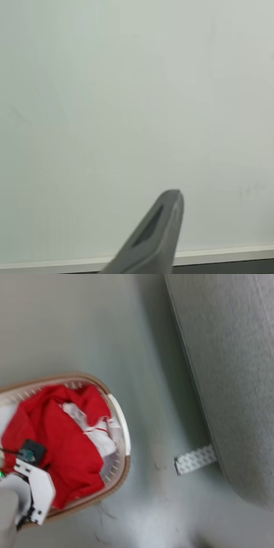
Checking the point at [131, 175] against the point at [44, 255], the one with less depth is the point at [131, 175].
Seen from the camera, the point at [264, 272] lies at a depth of 0.65 m.
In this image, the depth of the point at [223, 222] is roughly 0.64 m.
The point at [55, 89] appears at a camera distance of 0.62 m.
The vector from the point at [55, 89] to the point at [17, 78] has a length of 0.06 m.
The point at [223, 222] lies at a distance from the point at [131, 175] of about 0.19 m.
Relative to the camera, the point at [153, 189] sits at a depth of 0.64 m.
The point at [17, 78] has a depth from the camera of 0.63 m.
